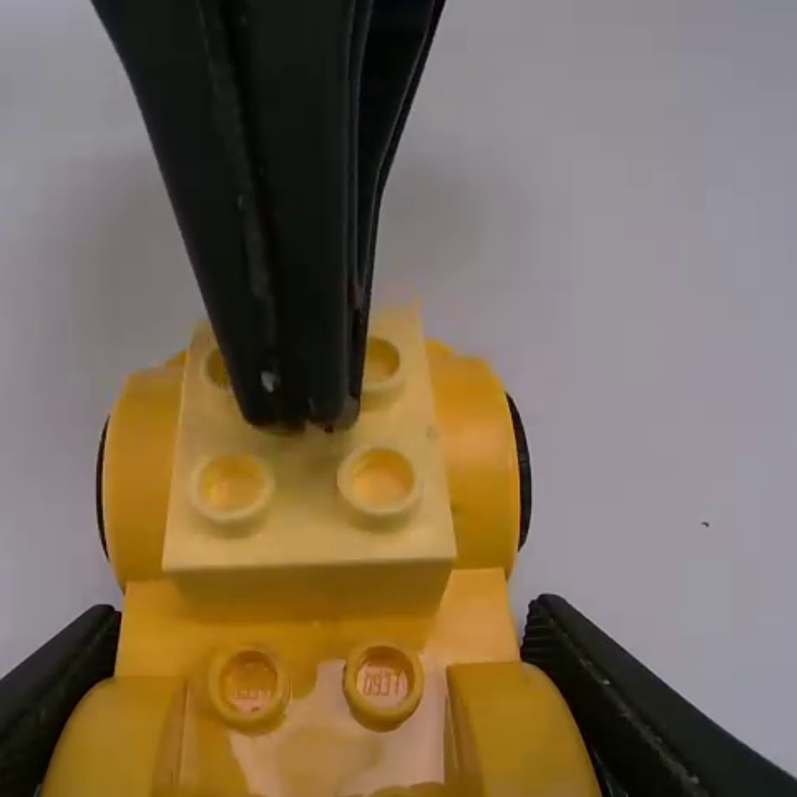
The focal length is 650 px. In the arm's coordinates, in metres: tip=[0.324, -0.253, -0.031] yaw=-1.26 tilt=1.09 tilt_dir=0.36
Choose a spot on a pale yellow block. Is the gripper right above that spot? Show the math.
Pale yellow block: pixel (308, 518)
Going straight down, the gripper lands at: (324, 640)
Error right in the picture ~ 0.001 m
Error up in the picture ~ 0.003 m
Picture right, in the arm's axes = (cos(yaw), sin(yaw)) = (cos(-1.26), sin(-1.26)) = (0.306, -0.952)
Picture up, in the arm's axes = (-sin(yaw), cos(yaw)) = (0.952, 0.306)
Move = error right * picture right + error up * picture up = 0.001 * (0.306, -0.952) + 0.003 * (0.952, 0.306) = (0.003, 0.000) m
Target = tip + move = (0.324, -0.253) + (0.003, 0.000) = (0.327, -0.253) m
Distance to move = sqrt(0.003**2 + 0.000**2) = 0.003 m
Lined up (within 0.02 m)? 0.003 < 0.02, so yes
